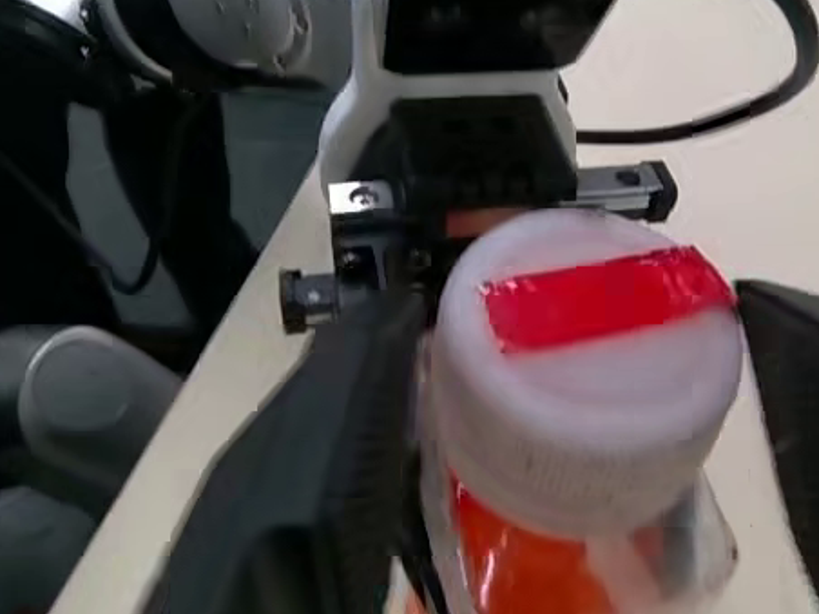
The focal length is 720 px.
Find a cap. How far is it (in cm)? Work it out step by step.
Location: (584, 319)
Edges: (514, 523), (638, 223)
Size in the image = sqrt((638 - 514)^2 + (523 - 223)^2) = 325 px
Actual size: about 4.7 cm
Depth = focal length * actual size / size in the image = 720 * 4.7 / 325 = 10.4 cm
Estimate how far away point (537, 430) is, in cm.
8.8
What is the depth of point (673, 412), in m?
0.091
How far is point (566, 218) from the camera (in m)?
0.111
